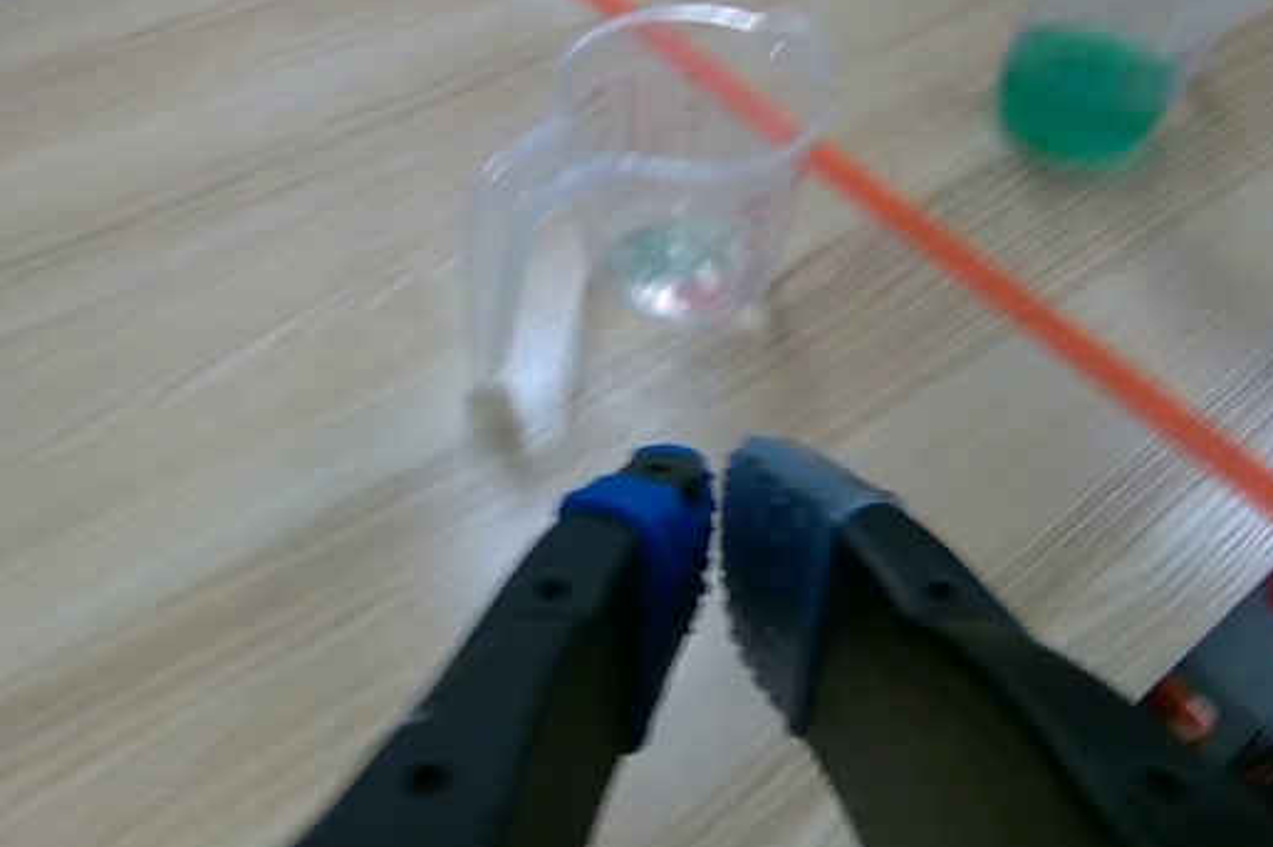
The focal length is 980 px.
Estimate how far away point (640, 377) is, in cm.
36.3
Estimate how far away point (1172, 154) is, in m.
0.463
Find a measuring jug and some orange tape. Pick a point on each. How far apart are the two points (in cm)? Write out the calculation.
Measuring jug: pixel (677, 132), depth ≈ 37.5 cm
Orange tape: pixel (1172, 422), depth ≈ 36.3 cm
Gap in the image plane ≈ 21.7 cm
Depth gap = 37.5 - 36.3 = 1.2 cm
Distance = sqrt(gap in the image plane^2 + depth gap^2) = sqrt(21.7^2 + 1.2^2) = 21.7 cm
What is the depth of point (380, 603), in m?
0.303
